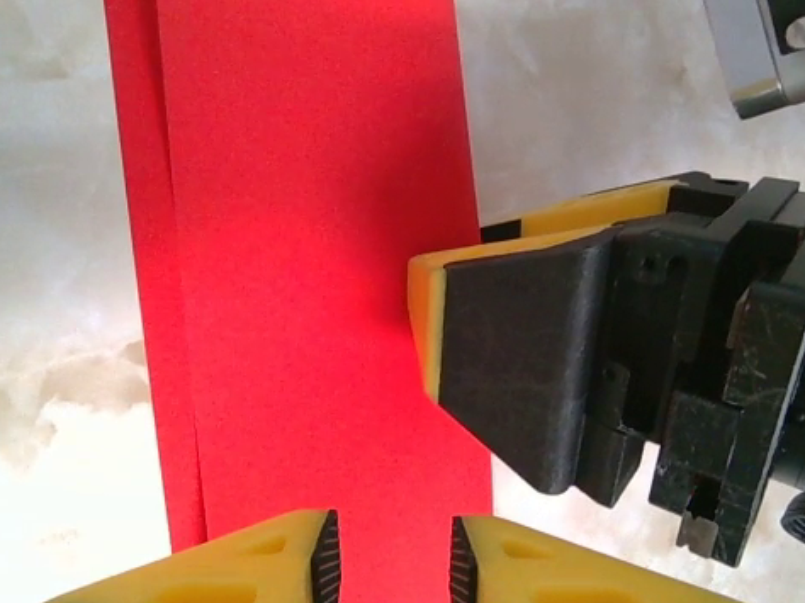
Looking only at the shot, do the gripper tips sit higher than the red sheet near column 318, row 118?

No.

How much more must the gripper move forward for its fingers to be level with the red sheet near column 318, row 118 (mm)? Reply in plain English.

In the gripper's forward direction, the gap from the tips to the red sheet near column 318, row 118 measures 118 mm.

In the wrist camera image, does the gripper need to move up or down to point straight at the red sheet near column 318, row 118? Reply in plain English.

In the wrist camera frame, the gripper points at the red sheet near column 318, row 118 by going up.

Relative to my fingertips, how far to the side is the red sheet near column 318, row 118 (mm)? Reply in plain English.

The TCP must translate sideways to align with the red sheet near column 318, row 118, by 22 mm to the left.

